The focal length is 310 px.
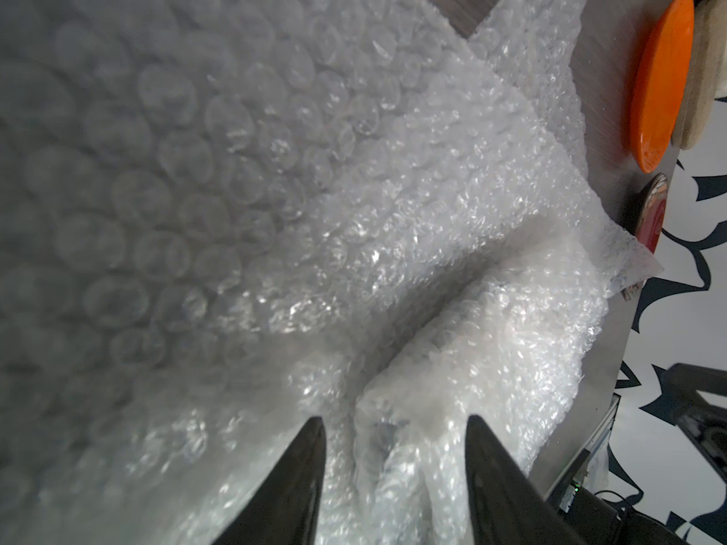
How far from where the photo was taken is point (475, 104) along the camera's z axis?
0.12m

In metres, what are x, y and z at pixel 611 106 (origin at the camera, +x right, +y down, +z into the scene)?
(0.215, -0.134, 0.246)

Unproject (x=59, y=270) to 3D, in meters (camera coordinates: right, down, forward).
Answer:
(-0.064, 0.000, 0.070)

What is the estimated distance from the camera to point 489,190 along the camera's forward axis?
0.447 feet

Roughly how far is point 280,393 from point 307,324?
0.02 m

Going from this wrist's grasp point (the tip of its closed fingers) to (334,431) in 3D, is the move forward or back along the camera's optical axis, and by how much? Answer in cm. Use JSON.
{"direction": "forward", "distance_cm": 2.6}

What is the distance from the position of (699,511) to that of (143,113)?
39.11 inches

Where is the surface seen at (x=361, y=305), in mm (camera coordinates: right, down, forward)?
(0, 12, 116)

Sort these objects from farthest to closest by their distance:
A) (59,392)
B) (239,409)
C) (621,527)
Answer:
(621,527), (239,409), (59,392)

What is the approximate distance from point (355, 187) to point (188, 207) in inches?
1.90

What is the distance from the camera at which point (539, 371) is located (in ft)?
0.45

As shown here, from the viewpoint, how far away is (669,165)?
0.47 metres

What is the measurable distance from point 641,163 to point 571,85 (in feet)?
0.62

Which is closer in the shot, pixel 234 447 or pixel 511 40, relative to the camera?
pixel 234 447

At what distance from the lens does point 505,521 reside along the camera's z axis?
0.207 feet

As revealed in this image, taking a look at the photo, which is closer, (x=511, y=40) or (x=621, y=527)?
(x=511, y=40)

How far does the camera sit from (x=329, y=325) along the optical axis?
11.1cm

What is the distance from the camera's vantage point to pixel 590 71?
202mm

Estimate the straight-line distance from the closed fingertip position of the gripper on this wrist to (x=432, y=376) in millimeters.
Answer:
26

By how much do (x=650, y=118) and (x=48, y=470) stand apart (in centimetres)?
45.6

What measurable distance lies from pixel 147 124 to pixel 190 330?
49 mm

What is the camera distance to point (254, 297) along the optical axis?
96 mm

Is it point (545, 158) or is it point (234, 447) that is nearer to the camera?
point (234, 447)

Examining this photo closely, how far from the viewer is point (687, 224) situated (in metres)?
0.54

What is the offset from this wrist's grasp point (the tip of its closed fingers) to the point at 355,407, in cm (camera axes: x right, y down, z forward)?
(-1.0, 0.2, 2.8)

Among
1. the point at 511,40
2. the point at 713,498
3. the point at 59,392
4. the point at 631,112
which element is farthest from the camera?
the point at 713,498

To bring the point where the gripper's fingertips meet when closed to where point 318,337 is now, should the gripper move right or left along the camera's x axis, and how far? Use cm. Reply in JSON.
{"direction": "left", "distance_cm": 2.2}
